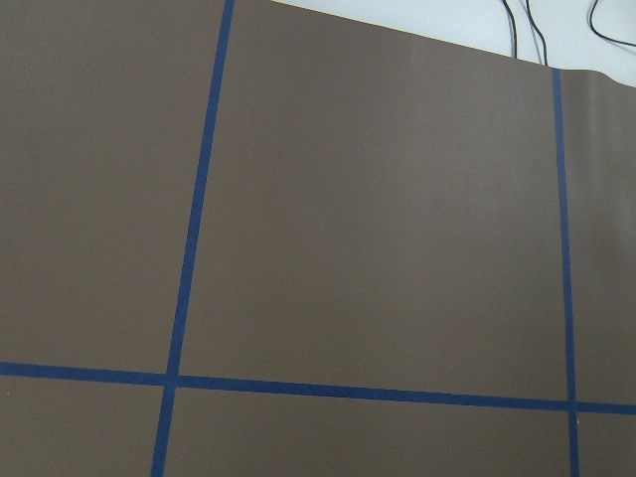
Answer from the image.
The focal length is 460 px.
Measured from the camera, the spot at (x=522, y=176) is 519 mm away.
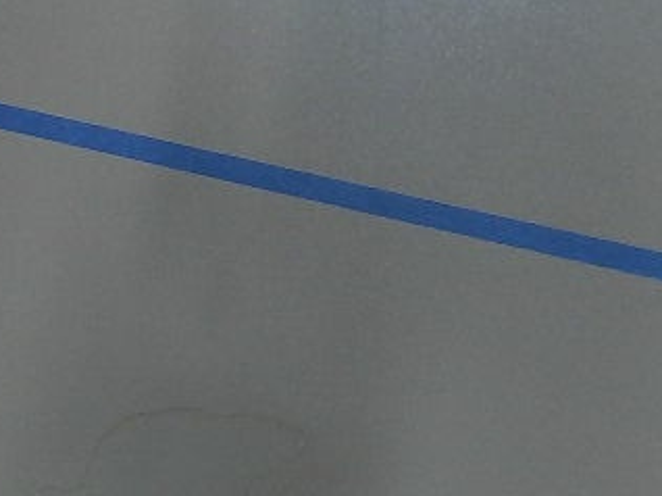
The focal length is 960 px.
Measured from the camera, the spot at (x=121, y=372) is 363 mm away.
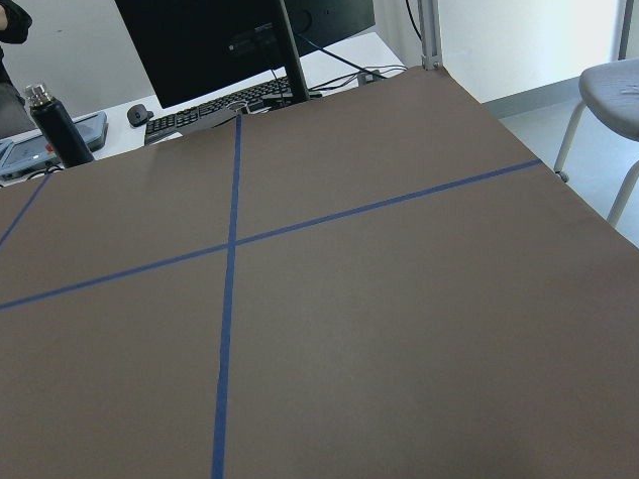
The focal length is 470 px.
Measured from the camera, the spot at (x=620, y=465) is 305 mm away.
